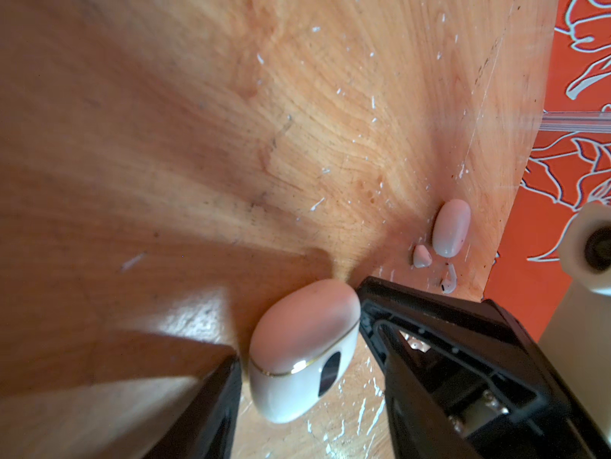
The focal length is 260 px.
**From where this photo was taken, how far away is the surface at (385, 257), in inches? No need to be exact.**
7 in

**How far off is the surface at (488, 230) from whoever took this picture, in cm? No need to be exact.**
47 cm

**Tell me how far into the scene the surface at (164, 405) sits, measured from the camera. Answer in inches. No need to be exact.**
3 in

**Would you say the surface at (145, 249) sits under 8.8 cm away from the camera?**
yep

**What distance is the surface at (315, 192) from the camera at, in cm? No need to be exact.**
11 cm

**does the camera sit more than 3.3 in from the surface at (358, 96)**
yep

